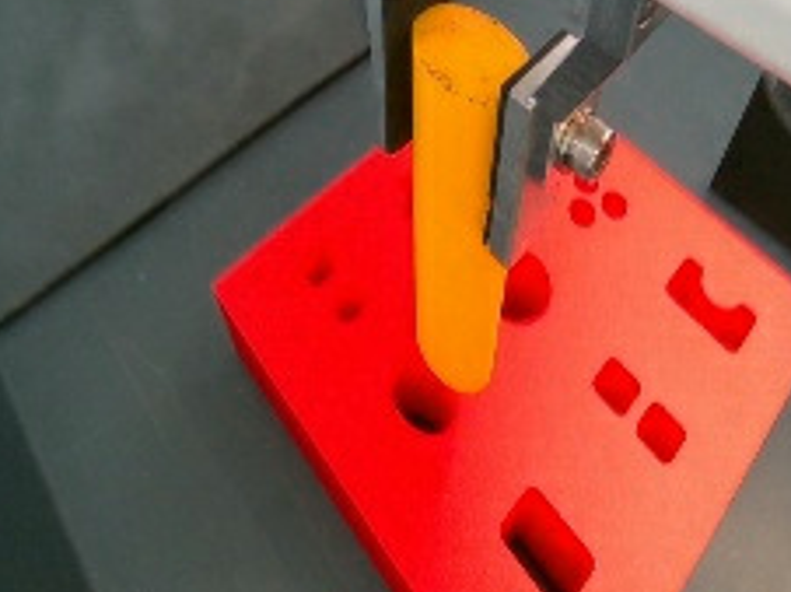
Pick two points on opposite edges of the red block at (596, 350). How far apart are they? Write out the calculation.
True size ≈ 23.2 cm
Opposite edges: (365, 537), (738, 236)
Apparent size = √((738 - 365)² + (537 - 236)²) = 479 px
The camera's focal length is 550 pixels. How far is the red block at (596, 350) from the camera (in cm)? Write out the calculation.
Distance from the camera = focal length × true size / apparent size = 550 × 23.2 / 479 = 26.6 cm
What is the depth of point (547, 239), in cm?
29.7
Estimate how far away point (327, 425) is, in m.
0.248
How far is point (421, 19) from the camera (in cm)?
13.6
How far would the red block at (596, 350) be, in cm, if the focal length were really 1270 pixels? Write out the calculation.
Distance from the camera = focal length × true size / apparent size = 1270 × 23.2 / 479 = 61.5 cm
